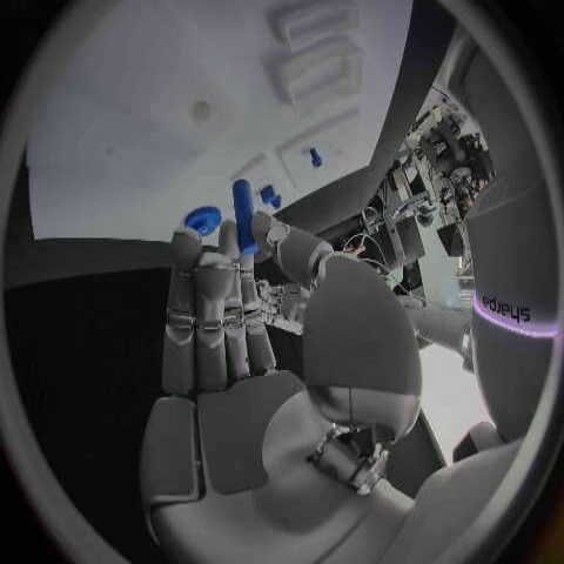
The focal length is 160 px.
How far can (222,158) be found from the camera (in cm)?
14.6

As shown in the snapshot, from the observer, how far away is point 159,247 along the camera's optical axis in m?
0.249

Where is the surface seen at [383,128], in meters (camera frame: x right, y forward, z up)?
(0.166, 0.168, 0.190)

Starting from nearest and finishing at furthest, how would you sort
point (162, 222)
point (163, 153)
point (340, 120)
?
1. point (163, 153)
2. point (340, 120)
3. point (162, 222)

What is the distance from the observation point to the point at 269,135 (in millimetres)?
143

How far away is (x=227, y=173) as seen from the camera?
0.171 m

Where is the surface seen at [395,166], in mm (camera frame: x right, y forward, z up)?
(971, 946, 753)

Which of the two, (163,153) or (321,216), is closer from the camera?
(163,153)

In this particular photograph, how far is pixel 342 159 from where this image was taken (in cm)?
22.2

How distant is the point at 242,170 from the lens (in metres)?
0.178

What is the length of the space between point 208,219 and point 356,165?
0.285m

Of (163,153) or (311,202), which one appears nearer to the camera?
(163,153)

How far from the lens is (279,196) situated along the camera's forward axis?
0.255m

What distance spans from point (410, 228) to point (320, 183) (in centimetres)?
134.5

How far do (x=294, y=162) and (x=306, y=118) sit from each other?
0.063 m

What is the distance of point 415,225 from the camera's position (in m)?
1.015

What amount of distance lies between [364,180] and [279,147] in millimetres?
292

